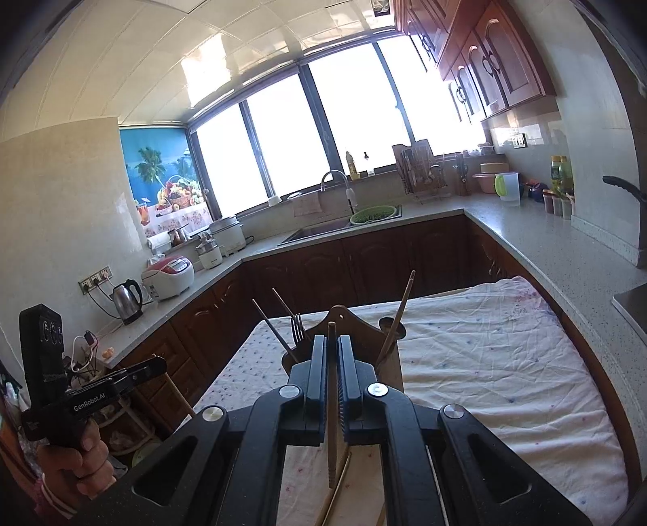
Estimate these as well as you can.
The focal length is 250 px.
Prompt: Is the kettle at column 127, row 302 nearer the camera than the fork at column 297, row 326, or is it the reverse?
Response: That would be the fork.

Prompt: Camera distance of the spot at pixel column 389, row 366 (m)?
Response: The spot at pixel column 389, row 366 sits about 0.278m away.

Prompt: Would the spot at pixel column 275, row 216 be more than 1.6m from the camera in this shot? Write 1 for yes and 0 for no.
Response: 1

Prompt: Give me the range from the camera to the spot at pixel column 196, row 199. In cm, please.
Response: Its depth is about 214.0cm.

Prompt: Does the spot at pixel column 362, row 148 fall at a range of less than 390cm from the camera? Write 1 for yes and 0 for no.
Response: 1

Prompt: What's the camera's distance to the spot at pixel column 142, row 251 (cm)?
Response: Roughly 141.9cm.

